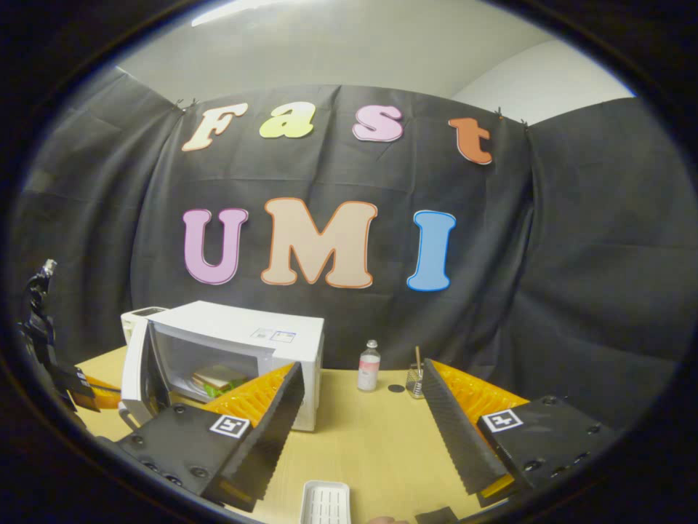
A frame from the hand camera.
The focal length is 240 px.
As far as I can tell, the spot at 451,298 is 78 centimetres from the camera.
In the real scene, the small bottle at 368,366 and the sandwich at 219,379 are separated by 43 centimetres, point to point.
Between the sandwich at 219,379 and the small bottle at 368,366, the one that comes first in depth is the sandwich.
